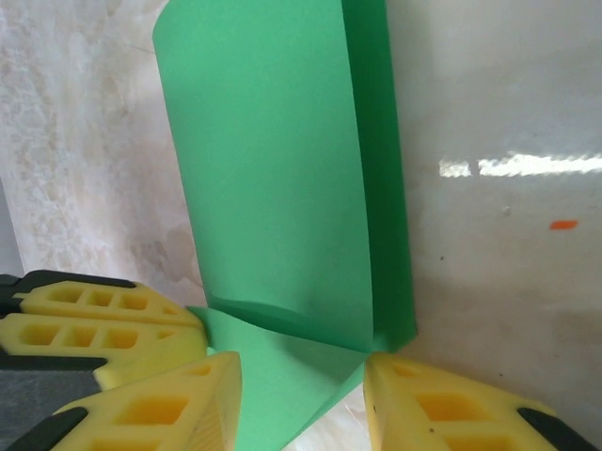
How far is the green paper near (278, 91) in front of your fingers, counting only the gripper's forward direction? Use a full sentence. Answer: The gripper's remaining advance to be level with the green paper near (278, 91) is 0.033 m.
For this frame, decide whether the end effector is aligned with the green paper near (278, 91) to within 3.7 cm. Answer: nope
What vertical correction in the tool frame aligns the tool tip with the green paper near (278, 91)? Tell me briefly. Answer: It's 0.063 m up.
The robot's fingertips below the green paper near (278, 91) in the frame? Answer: Yep.
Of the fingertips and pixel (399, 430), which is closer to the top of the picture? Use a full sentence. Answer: The fingertips are closer to the top edge than pixel (399, 430).
